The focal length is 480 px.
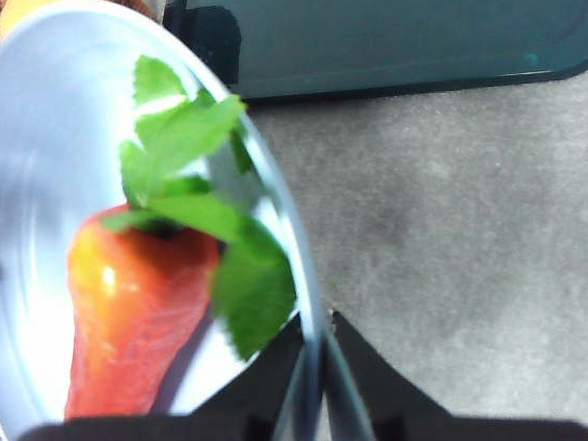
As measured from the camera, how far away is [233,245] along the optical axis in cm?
12.3

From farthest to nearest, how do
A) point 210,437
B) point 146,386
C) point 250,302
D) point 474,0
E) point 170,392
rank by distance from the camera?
1. point 474,0
2. point 170,392
3. point 146,386
4. point 250,302
5. point 210,437

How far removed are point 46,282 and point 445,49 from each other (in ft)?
0.692

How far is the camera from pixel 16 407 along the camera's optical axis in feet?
0.712

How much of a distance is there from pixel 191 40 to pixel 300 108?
0.353 ft

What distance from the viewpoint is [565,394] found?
171 millimetres

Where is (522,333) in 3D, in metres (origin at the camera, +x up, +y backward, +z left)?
(-0.044, -0.183, -0.090)

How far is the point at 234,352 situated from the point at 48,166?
4.60 inches

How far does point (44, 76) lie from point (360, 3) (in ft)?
0.500

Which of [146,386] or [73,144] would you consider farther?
[73,144]

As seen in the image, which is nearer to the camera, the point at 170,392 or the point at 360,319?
the point at 170,392

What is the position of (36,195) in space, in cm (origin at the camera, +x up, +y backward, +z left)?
(1.1, -21.5, 11.2)

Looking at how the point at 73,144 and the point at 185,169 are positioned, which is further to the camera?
the point at 73,144

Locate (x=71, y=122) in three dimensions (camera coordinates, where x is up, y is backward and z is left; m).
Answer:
(0.038, -0.191, 0.086)

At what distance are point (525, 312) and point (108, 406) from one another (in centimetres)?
15.5

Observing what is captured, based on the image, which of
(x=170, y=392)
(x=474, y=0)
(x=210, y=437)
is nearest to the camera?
(x=210, y=437)

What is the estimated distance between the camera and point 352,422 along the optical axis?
89 mm

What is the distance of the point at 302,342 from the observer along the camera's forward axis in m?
0.109

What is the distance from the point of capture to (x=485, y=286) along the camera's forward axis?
7.63 inches

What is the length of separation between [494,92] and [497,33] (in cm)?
2.5

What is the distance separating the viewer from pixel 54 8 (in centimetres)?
15.4

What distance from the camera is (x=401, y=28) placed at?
23.1 centimetres

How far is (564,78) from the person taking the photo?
188 millimetres
